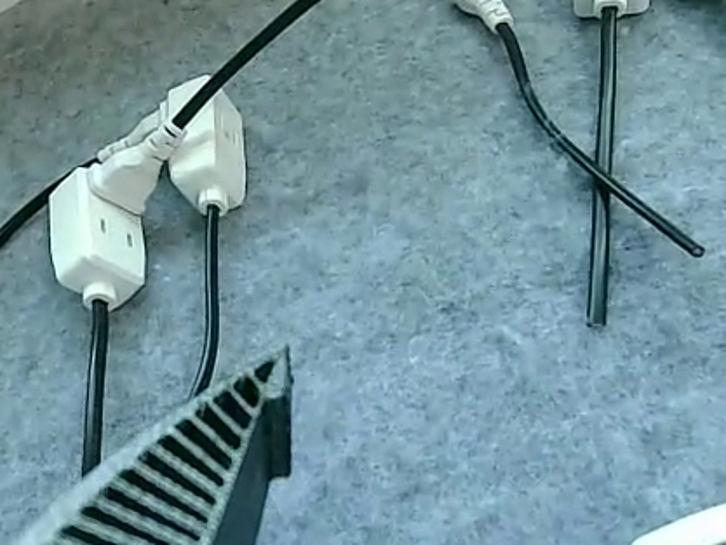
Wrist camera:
Looking from the camera, how much further away is the spot at pixel 270,234 than the spot at pixel 361,375?
Options: 4.2 cm | 2.4 cm | 7.3 cm | 1.4 cm

4.2 cm

Tell me the distance from the viewpoint to the spot at pixel 248,310.
Options: 13.5 cm | 52.8 cm | 104.6 cm | 26.7 cm

26.7 cm

Guess how far the spot at pixel 364,481 is from the lens.
Options: 12.7 cm | 22.2 cm | 7.2 cm

22.2 cm

Find out if the spot at pixel 444,18 is farther than 80 cm from the camera
Options: Yes | No

No

How far is the spot at pixel 317,310 from where the picture was taken?
Options: 48.6 cm | 26.0 cm

26.0 cm

